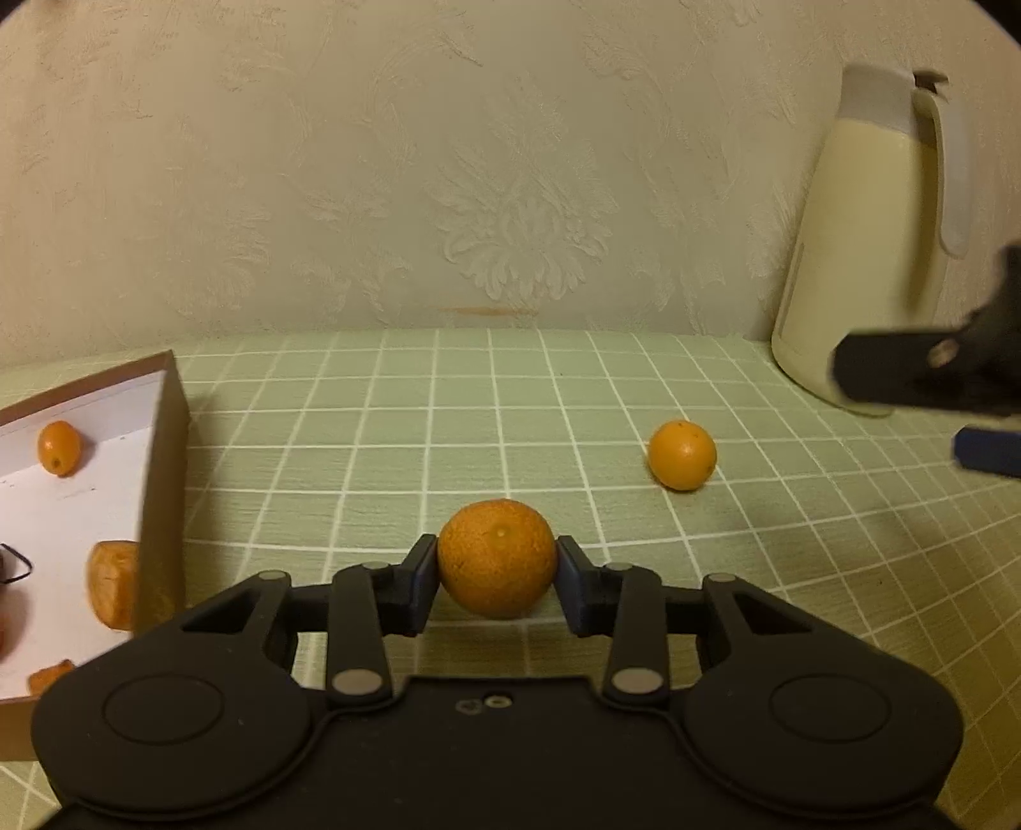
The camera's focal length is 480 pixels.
(1) Moving the small dimpled orange citrus fruit located at x=498, y=551 toward the box located at x=129, y=413: is that a move to the left or to the right in this view?
Solution: Left.
(2) Compared with the small dimpled orange citrus fruit located at x=498, y=551, is the box located at x=129, y=413 farther from the camera or closer to it?
Solution: Farther.
(3) Is the width of the small dimpled orange citrus fruit located at x=498, y=551 greater than 20 mm? (Y/N)
Solution: Y.
(4) For reaching the box located at x=129, y=413, does the small dimpled orange citrus fruit located at x=498, y=551 go up or down in the picture?
Solution: Up.
